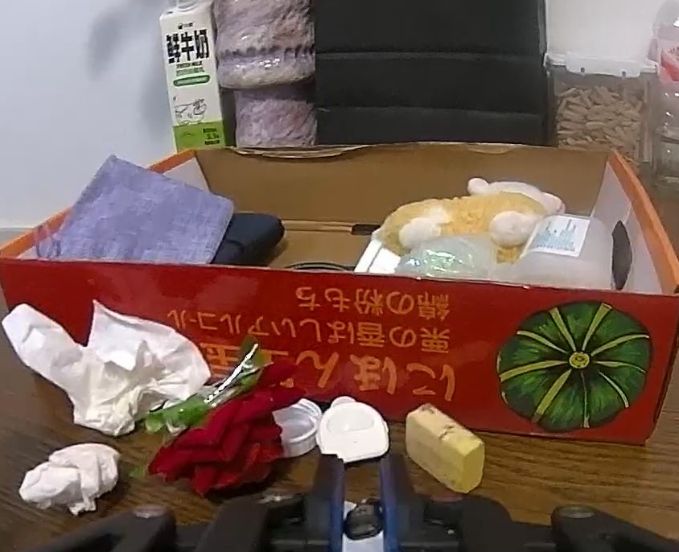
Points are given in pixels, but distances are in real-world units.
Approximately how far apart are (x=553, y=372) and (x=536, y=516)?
5.5cm

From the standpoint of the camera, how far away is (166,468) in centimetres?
20.0

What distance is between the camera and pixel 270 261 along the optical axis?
1.401 feet

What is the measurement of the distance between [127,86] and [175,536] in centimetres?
96.3

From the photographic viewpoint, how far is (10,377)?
315 mm

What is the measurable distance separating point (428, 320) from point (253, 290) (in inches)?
2.79

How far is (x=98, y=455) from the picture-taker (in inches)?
8.42

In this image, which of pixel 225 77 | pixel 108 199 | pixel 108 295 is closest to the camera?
pixel 108 295

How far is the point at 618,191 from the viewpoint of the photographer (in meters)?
0.343

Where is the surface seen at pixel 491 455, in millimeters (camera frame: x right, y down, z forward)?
(61, 72, 228)

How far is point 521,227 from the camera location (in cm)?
31.1

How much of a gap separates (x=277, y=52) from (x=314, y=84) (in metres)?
0.070

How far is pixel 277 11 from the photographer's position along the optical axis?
2.156 feet

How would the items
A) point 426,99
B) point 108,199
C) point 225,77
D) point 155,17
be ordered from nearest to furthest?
point 108,199
point 426,99
point 225,77
point 155,17

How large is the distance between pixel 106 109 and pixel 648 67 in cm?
83.2

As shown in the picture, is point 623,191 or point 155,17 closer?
point 623,191

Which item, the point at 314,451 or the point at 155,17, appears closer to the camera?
the point at 314,451

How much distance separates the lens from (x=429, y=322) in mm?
223

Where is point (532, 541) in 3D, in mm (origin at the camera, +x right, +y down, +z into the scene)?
(29, 40, 80)

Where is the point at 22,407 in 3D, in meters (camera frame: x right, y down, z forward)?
(-0.171, 0.067, 0.284)

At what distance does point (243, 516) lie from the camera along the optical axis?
0.289ft

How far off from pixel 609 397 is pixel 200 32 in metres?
0.692

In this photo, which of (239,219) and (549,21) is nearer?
(239,219)
